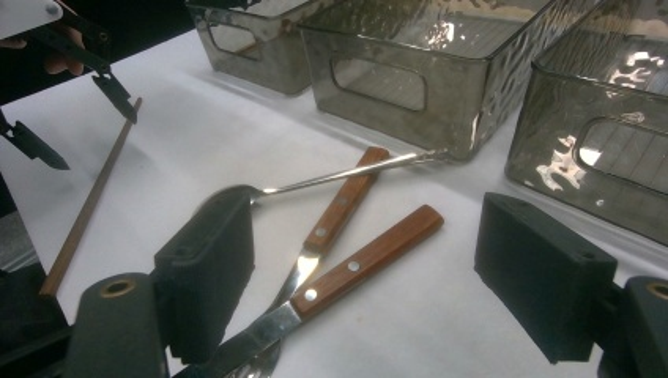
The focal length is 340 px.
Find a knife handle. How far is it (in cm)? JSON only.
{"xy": [314, 296], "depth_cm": 17.0}
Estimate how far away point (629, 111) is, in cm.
15.0
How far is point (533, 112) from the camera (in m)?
0.183
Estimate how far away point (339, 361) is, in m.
0.160
